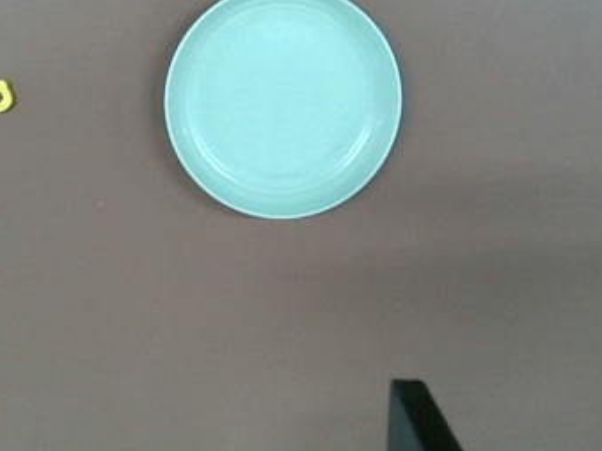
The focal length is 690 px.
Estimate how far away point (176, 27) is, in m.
0.582
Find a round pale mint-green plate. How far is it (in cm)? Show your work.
Position in the image: (283, 79)
Edges: (166, 100), (400, 100)
Apparent size = 400 - 166 = 234 px
Physical size ≈ 19.7 cm
Depth = focal length × physical size / apparent size = 690 × 19.7 / 234 = 58.1 cm
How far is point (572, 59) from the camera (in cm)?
60.3
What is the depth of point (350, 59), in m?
0.585
